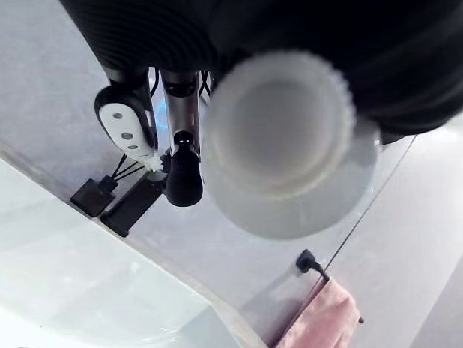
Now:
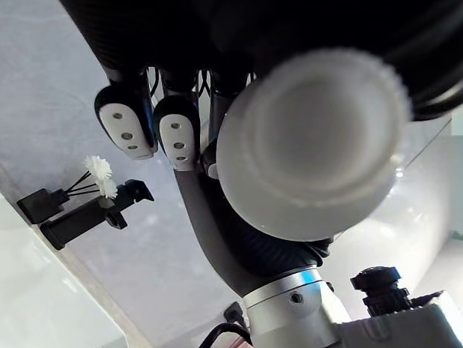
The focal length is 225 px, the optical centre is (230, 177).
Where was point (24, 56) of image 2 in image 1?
[18, 40]
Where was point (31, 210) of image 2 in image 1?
[86, 204]
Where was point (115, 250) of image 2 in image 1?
[176, 227]
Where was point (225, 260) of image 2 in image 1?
moved
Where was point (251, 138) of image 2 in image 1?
moved
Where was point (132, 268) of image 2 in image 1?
[197, 240]
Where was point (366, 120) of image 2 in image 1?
moved
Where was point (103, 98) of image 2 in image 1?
on the gripper
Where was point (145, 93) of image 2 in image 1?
on the gripper
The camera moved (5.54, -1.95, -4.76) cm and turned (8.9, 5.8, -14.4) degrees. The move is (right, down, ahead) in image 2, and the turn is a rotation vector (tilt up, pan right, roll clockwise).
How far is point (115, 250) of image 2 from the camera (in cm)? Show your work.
Same point in image 1: (176, 227)
Lens distortion: small
With the camera's turn undone = (176, 227) rotated by (-8.9, -5.8, 14.4) degrees = (132, 248)
Shift in x = 132 - 115 = 17 px
Pixels from centre = 132 - 230 = -98 px
Depth = (focal length * move right - pixels from centre * move ahead) / shift = (225 * 5.54 - (-98) * (-4.76)) / 17 = (1246.5 - 466.48) / 17 = 780.02 / 17 = 45.9 cm
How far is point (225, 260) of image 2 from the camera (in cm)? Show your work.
Same point in image 1: it moved, so can't triangulate
Depth by eye ≈ 14.9 cm
